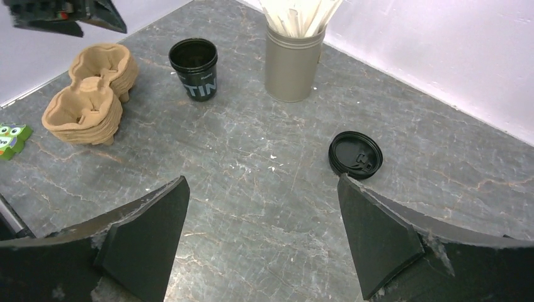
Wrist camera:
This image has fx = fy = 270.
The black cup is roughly 2.8 in across.
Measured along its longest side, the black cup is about 4.6 in.
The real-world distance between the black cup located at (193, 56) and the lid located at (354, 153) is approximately 14.4 in.
